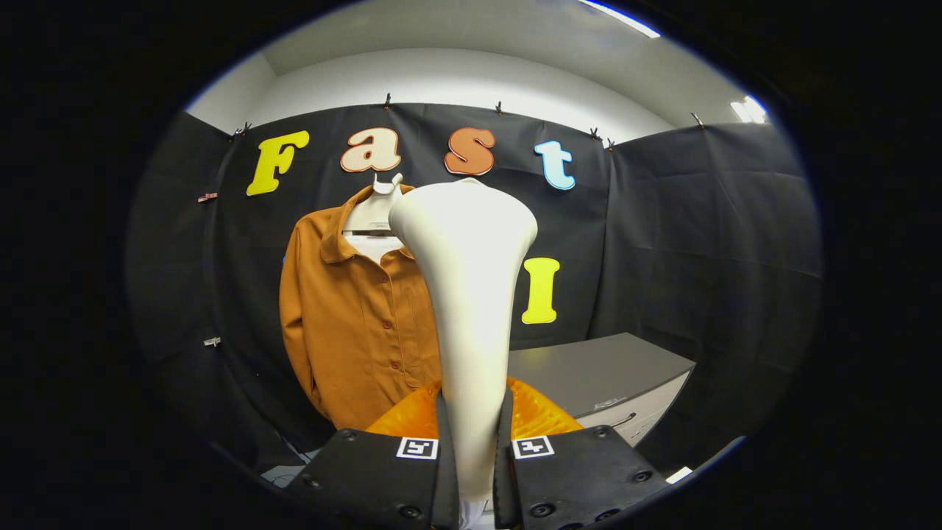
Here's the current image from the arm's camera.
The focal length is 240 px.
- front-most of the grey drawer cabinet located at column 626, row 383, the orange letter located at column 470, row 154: the grey drawer cabinet
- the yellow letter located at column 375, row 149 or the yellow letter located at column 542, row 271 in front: the yellow letter located at column 375, row 149
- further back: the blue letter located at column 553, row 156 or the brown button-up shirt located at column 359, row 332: the blue letter
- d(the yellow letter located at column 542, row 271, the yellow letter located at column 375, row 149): 87.6 centimeters
